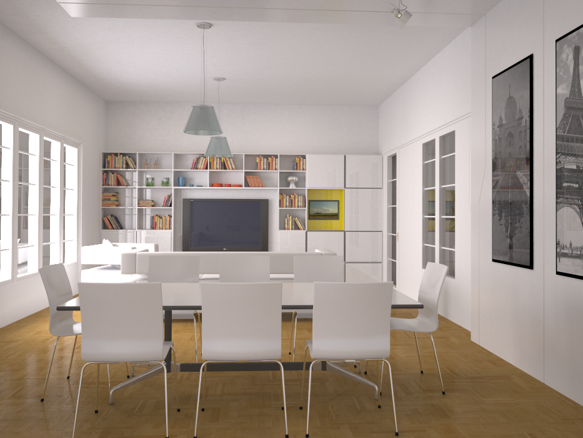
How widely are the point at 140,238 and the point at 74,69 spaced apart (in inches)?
133

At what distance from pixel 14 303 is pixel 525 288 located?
5735 mm

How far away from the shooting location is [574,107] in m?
3.92

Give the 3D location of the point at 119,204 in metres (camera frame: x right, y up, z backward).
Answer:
(-3.31, 0.28, -10.67)

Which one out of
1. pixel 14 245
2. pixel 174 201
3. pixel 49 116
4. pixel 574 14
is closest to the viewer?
pixel 574 14

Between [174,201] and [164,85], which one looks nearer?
[164,85]

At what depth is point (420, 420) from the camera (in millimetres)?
3592

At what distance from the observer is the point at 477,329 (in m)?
5.73

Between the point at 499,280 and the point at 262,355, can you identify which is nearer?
the point at 262,355

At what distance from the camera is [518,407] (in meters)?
3.86

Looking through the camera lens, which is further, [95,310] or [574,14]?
[574,14]

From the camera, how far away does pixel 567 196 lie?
4.03 meters

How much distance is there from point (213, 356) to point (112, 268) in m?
5.42

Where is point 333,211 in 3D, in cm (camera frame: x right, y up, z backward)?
(83, 14, -1096)

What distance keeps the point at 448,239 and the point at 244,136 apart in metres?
5.16

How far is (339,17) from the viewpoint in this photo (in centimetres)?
560

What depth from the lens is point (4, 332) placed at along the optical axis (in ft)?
20.2

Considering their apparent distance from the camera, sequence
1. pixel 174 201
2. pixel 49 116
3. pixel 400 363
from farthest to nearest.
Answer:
pixel 174 201 > pixel 49 116 > pixel 400 363

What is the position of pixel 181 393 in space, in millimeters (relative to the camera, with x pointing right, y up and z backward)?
(-811, -1283, -4116)

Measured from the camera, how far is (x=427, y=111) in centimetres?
793

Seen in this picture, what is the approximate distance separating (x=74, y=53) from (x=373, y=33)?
13.3ft

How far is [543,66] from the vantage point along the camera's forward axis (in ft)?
14.4

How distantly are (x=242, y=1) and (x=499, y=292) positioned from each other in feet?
12.0
